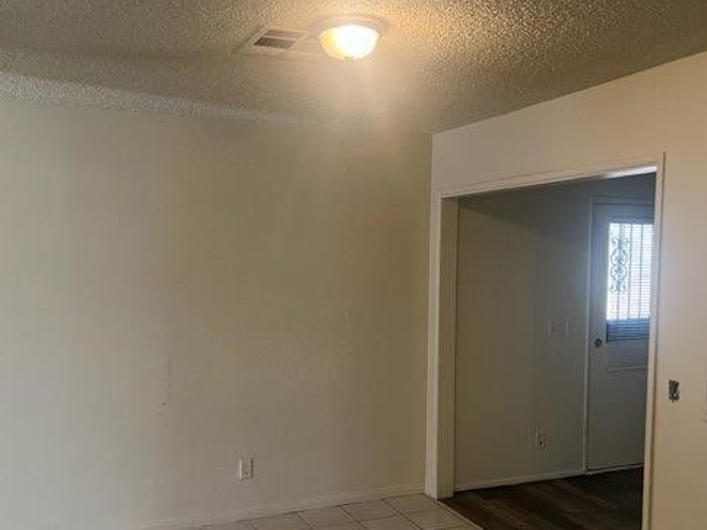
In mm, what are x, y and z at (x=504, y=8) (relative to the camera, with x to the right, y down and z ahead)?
(475, -807, 2164)

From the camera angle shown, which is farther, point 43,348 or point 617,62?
point 43,348

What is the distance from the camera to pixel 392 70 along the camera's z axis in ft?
9.48

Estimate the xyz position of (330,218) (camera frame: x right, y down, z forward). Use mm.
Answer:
(-139, -284, 4123)

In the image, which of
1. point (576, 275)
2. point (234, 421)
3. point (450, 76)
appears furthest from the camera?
point (576, 275)

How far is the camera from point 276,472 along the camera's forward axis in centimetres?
404

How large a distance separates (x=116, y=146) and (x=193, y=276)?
0.81 metres

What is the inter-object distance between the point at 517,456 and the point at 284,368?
1.81 meters

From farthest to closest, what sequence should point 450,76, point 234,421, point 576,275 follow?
point 576,275 > point 234,421 > point 450,76

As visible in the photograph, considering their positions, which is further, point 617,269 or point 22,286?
point 617,269

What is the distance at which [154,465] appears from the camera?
374 cm

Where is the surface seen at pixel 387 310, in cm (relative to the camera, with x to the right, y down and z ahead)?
(22, 29, 429)

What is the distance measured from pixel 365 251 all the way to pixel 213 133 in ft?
3.81

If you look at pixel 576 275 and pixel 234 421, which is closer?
pixel 234 421

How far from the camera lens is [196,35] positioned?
8.02 ft

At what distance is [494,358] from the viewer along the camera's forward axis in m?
4.52

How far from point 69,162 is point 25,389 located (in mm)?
1213

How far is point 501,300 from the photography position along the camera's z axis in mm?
4522

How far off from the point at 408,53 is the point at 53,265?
2.16 m

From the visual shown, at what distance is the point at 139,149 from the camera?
3.68 m

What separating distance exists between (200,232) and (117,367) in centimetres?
88

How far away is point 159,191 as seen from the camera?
3.72 m

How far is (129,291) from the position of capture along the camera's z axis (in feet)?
12.0
